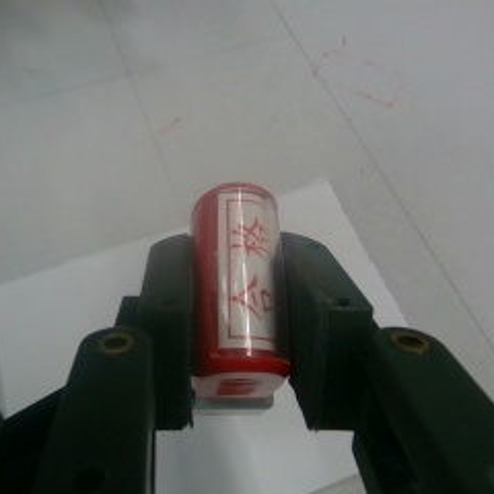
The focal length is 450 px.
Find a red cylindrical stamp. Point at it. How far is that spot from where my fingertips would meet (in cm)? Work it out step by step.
Where the fingertips would meet: pixel (230, 272), depth ≈ 11.2 cm
Red cylindrical stamp: pixel (239, 359), depth ≈ 8.4 cm
Ahead = object depth − fingertip depth = 8.4 − 11.2 = -2.8 cm
Right of the fingertips ≈ 0.0 cm
Down from the fingertips ≈ 1.5 cm
Total distance = √(ahead² + right² + down²) = √((-2.8)² + 0.0² + 1.5²) = 3.2 cm
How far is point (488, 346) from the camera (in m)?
0.167
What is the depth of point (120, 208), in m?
0.195
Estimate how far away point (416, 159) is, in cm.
20.5
